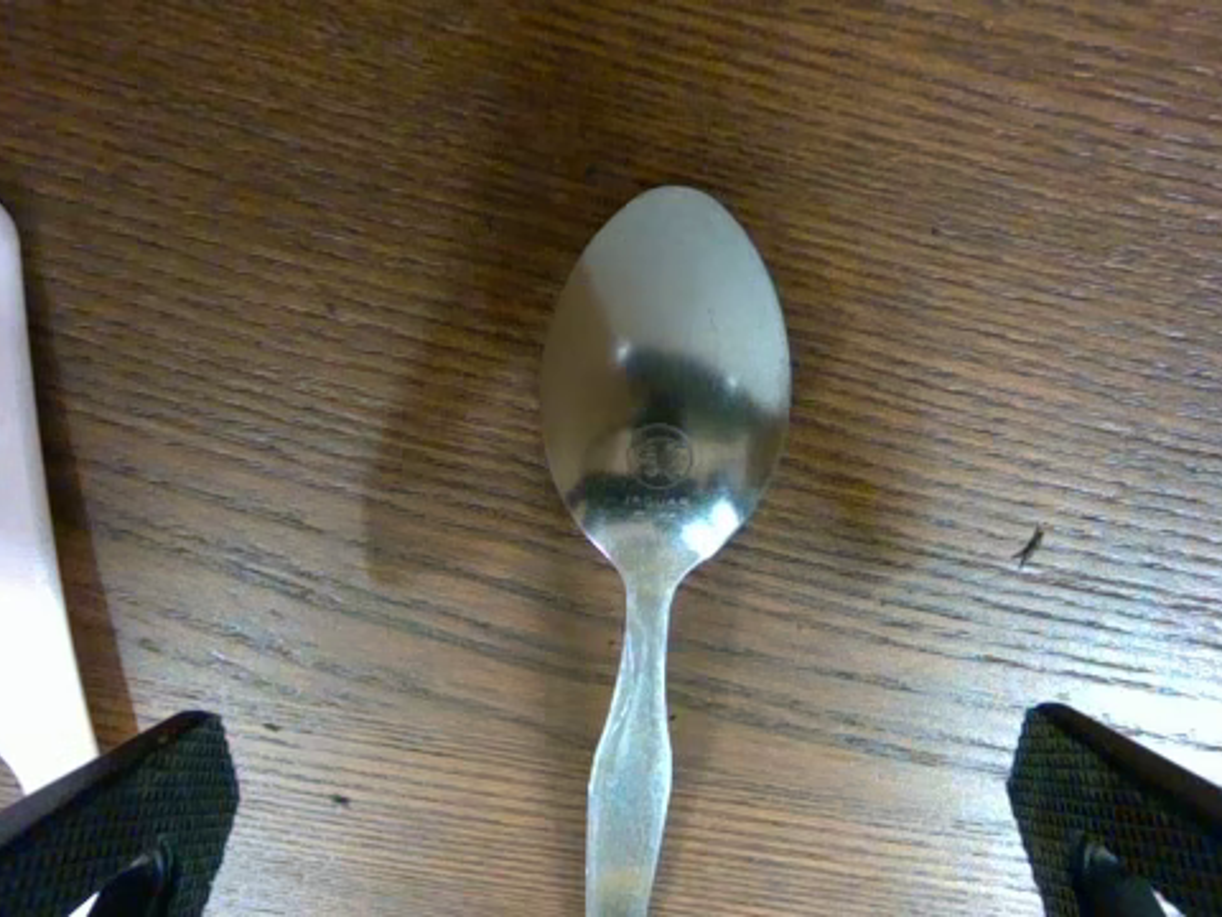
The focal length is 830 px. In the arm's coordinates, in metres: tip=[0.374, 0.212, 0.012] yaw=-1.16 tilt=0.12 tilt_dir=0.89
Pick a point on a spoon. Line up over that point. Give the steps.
Spoon: at (668, 352)
Going straight down, the gripper lands at: (625, 711)
Gap right in the image ≈ 0.004 m
Gap up in the image ≈ 0.044 m
Image right, in the arm's axes = (cos(yaw), sin(yaw)) = (cos(-1.16), sin(-1.16)) = (0.399, -0.917)
Image up, in the arm's axes = (-sin(yaw), cos(yaw)) = (0.917, 0.399)
Move = gap right × image right + gap up × image up = 0.004 × (0.399, -0.917) + 0.044 × (0.917, 0.399) = (0.042, 0.014) m
New position = tip + move = (0.374, 0.212) + (0.042, 0.014) = (0.416, 0.226) m
Distance to move = √(0.042² + 0.014²) = 0.044 m
Lined up before moving (within 0.02 m)? 0.044 ≥ 0.02, so no
